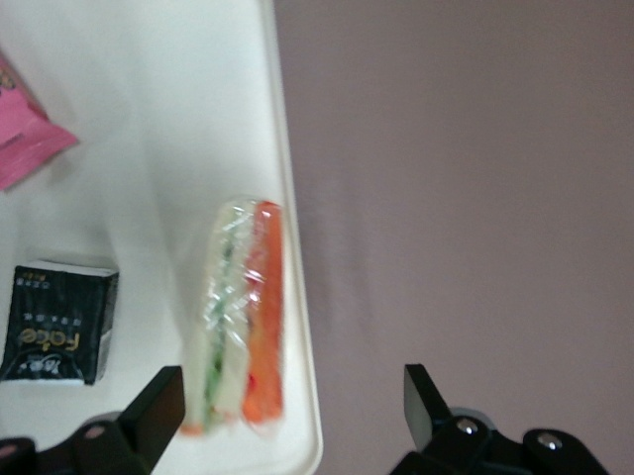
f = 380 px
How much distance separates the camera from the spot at pixel (414, 454)?
approximately 79 mm
Locate a small black carton and estimate the distance from the camera (millimeters). Write "unknown" for anything that's not in the picture.
(59, 322), 228 mm
Any tray in view? True or false?
true
Find a sandwich. Give the pixel, then the depth in millimeters. Write "unknown" for anything that's not in the picture.
(243, 317), 247 mm
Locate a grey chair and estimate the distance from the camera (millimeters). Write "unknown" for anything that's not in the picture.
unknown
